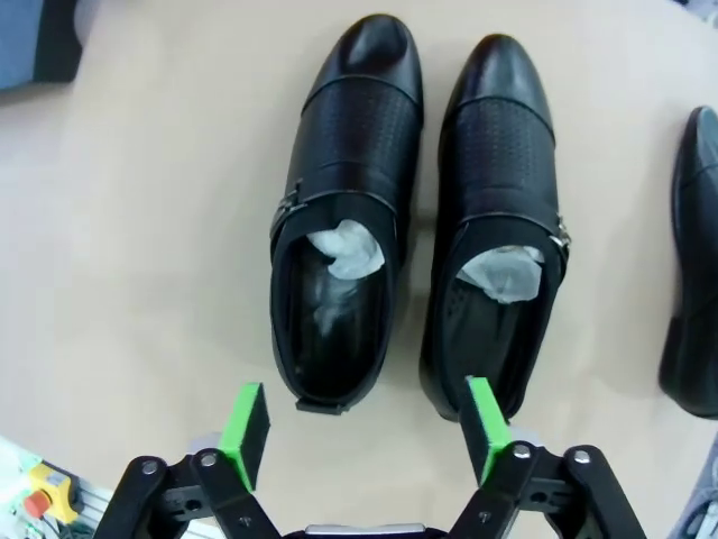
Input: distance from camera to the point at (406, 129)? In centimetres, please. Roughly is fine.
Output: ~25 cm
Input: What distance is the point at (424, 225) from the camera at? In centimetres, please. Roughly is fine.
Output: ~30 cm
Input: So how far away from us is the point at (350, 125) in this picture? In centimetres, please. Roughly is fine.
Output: ~24 cm
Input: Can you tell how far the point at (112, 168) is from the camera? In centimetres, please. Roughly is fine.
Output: ~30 cm
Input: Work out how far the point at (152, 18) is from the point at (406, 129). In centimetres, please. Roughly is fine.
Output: ~27 cm
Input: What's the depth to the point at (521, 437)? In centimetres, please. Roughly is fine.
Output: ~10 cm
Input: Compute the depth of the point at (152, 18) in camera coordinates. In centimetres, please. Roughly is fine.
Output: ~29 cm
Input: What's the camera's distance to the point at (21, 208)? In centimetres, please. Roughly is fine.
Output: ~31 cm
